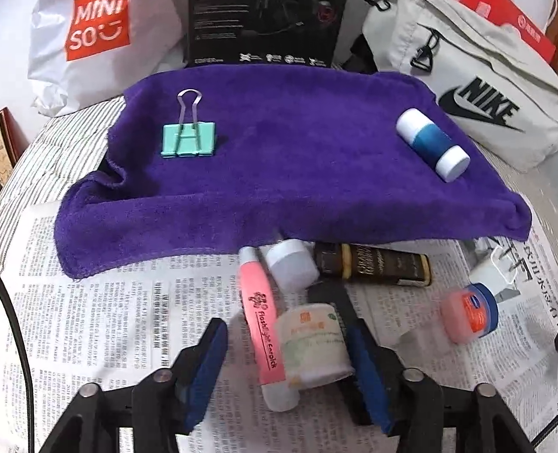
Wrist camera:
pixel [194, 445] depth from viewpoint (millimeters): 87
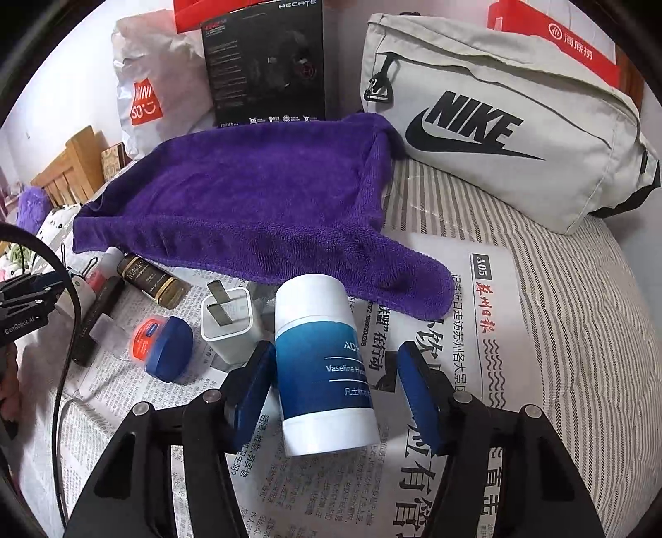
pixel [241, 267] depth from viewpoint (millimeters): 150
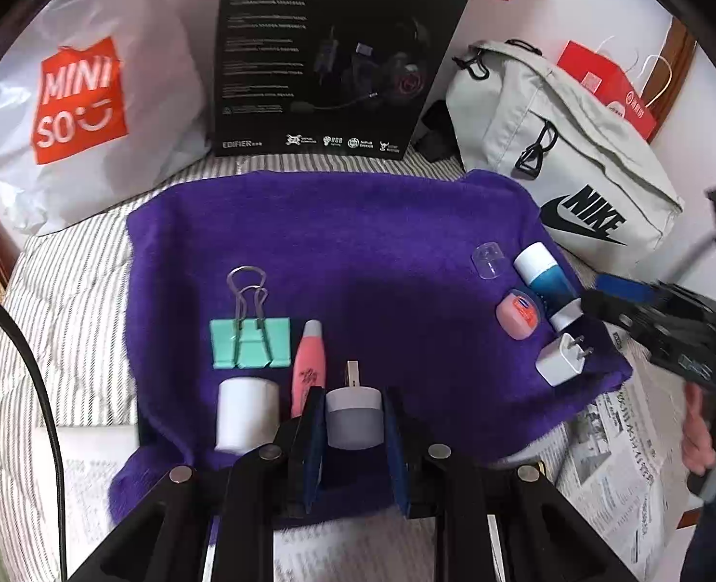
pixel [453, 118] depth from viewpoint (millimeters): 311
